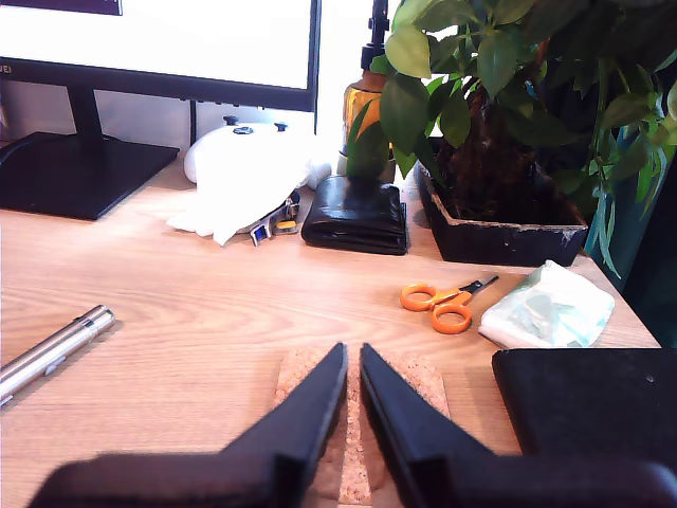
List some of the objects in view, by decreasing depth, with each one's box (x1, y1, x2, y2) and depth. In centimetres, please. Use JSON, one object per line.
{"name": "white plastic object", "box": [184, 124, 335, 189], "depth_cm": 50.6}
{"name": "amber spray bottle", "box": [338, 0, 389, 174], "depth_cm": 46.7}
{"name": "black leather wallet", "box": [301, 177, 407, 255], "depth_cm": 43.2}
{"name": "computer monitor", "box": [0, 0, 321, 219], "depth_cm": 38.2}
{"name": "potted plant", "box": [348, 0, 677, 270], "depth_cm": 37.3}
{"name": "orange scissors", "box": [400, 275, 499, 334], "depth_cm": 36.4}
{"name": "white tissue pack", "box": [479, 260, 615, 348], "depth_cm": 33.0}
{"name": "silver metal pen", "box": [0, 305, 115, 406], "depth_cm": 27.7}
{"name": "black notebook", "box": [493, 348, 677, 473], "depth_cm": 25.8}

